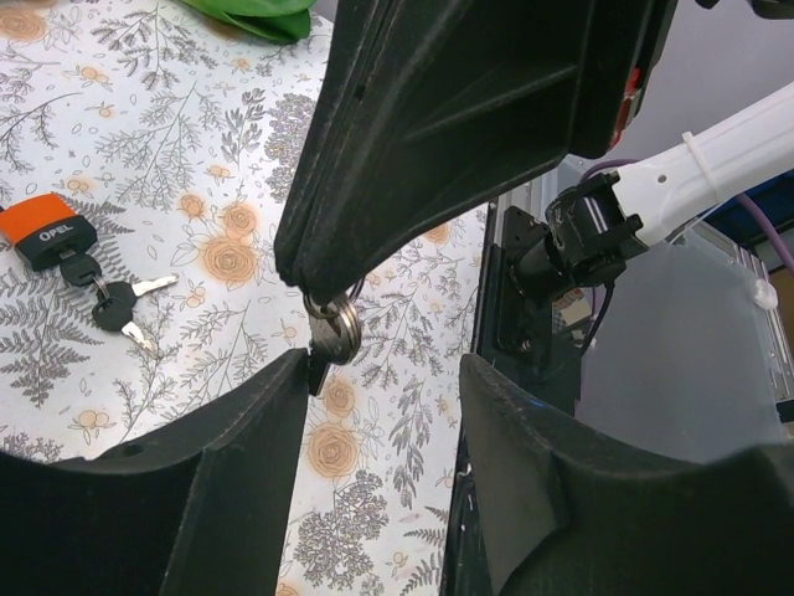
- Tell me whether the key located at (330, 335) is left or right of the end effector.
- left
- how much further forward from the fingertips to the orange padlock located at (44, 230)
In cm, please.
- 16 centimeters
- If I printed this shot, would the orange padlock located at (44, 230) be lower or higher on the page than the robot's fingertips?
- higher
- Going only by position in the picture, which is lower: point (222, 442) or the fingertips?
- point (222, 442)
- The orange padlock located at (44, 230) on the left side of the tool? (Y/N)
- Y
